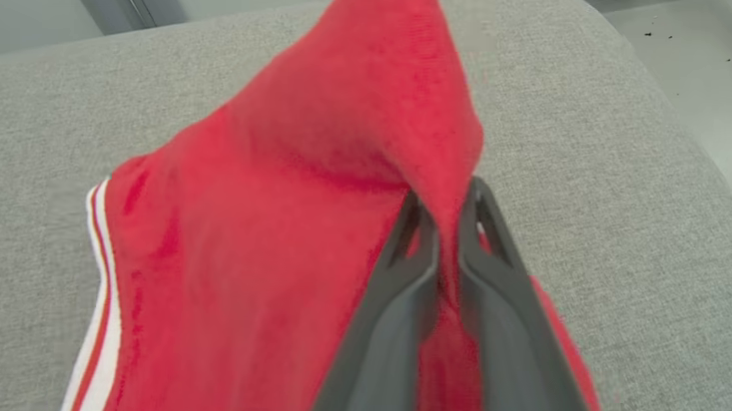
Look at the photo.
### Work out how far point column 13, row 303 is from the camera's viewpoint.
240 mm

### How far off is point column 39, row 309 from whoever took this picture?
238 mm

### What distance is point column 621, row 102 from the camera at?
257 mm

### Guess how far point column 38, row 353 is from the lens.
228 mm

### How far does the camera sit from point column 81, row 80?
318 mm

### Could you work out the distance between point column 81, row 80 and point column 118, row 57?
26 mm

### Point column 118, row 57 is how far from the camera?
328 mm

